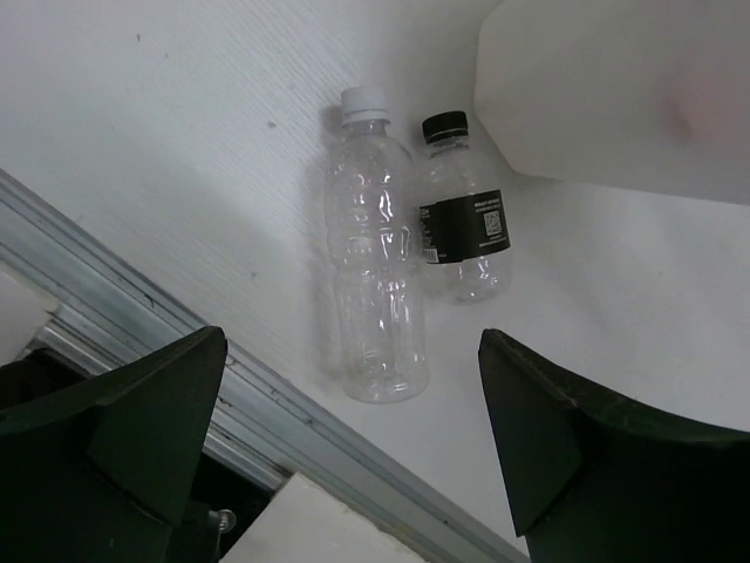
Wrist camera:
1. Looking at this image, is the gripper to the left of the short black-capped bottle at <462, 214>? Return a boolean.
true
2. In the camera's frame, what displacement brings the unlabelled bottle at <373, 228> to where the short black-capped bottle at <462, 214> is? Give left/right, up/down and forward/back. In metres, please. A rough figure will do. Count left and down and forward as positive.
(-0.06, -0.01, 0.00)
